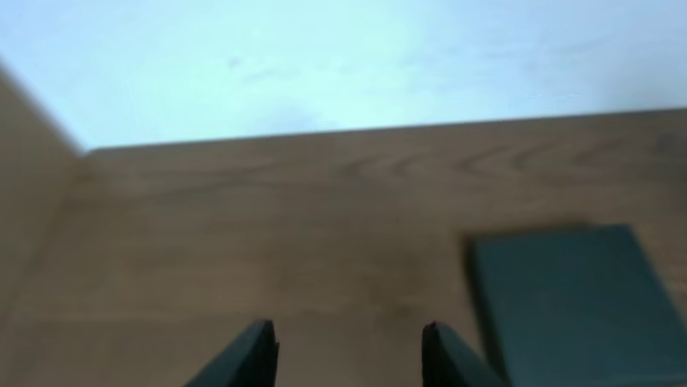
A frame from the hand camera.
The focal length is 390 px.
<question>depth of the point at (x=322, y=336)
Report lengths in centimetres. A rough figure will do.</question>
<answer>53</answer>
<question>From the camera, how far is the point at (x=328, y=279)? Report lengths in centimetres. A rough figure will do.</question>
<answer>57</answer>
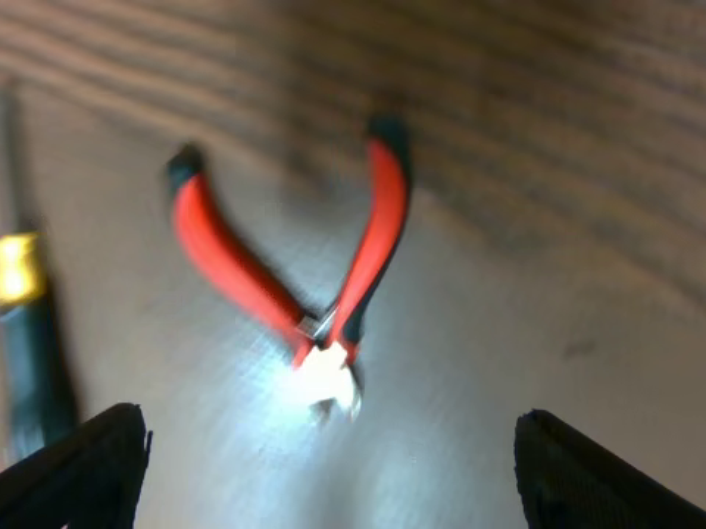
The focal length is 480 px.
<question>depth of the point at (x=466, y=259)
Report lengths in centimetres. A rough figure will do.</question>
<answer>16</answer>
<question>From the camera, how far is the point at (x=55, y=398)? Report lengths in centimetres. A rough figure will do.</question>
<answer>18</answer>
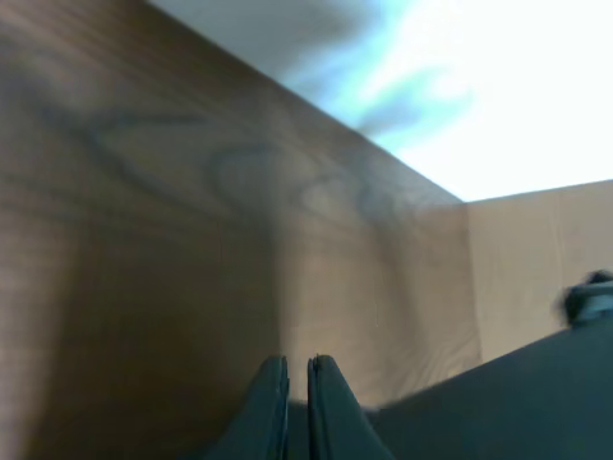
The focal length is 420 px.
<question>depth of the point at (x=51, y=419)
Report lengths in centimetres. A rough figure will do.</question>
<answer>20</answer>
<question>From the camera, how far is the point at (x=100, y=42)? Report lengths in centimetres. A rough figure will do.</question>
<answer>24</answer>
